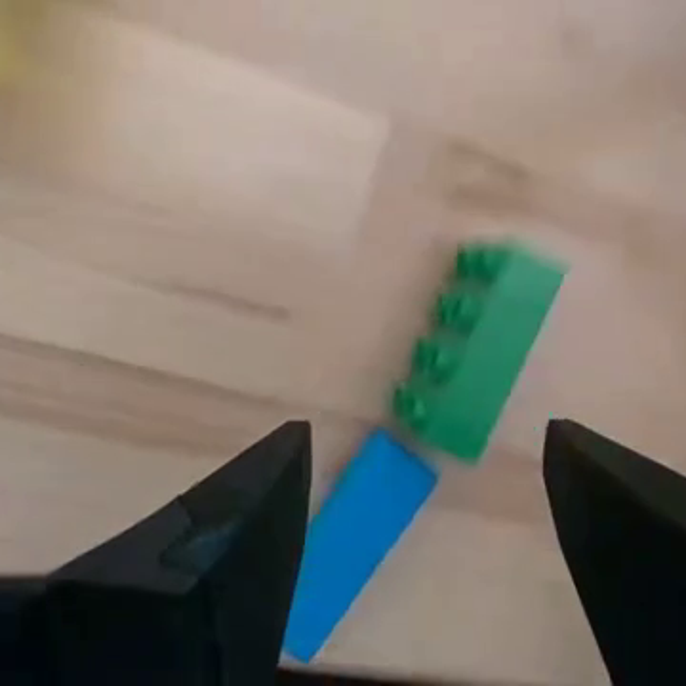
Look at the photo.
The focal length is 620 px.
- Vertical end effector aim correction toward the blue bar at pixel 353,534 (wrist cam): Down.
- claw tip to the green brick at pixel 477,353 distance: 7.4 centimeters.
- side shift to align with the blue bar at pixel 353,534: Left: 2.1 centimeters.
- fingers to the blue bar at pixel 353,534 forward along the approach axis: 7.6 centimeters.
